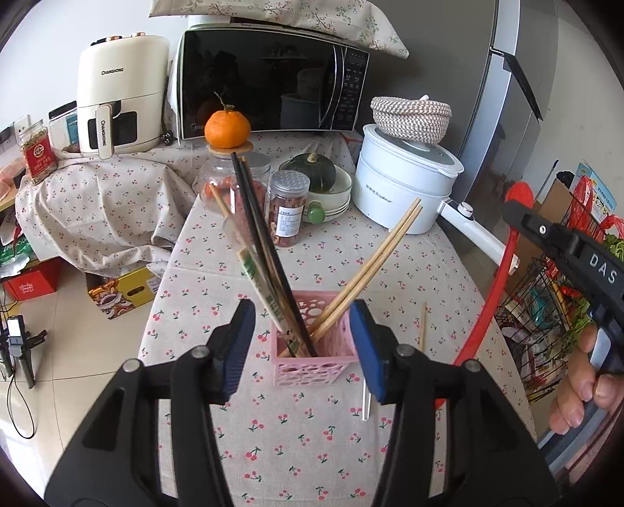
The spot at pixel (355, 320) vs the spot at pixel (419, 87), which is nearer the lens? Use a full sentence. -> Of the spot at pixel (419, 87) and the spot at pixel (355, 320), the one nearer the lens is the spot at pixel (355, 320).
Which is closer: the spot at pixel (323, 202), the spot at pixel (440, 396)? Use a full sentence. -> When the spot at pixel (323, 202) and the spot at pixel (440, 396) are compared by distance to the camera, the closer is the spot at pixel (440, 396).
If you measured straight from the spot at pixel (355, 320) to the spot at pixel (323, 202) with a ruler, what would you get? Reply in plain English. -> Straight-line distance, the spot at pixel (355, 320) to the spot at pixel (323, 202): 33.2 cm.
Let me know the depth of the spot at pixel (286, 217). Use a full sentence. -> In camera coordinates, the spot at pixel (286, 217) has a depth of 36.9 cm.
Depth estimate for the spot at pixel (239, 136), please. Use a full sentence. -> The camera sees the spot at pixel (239, 136) at a depth of 37.5 cm.
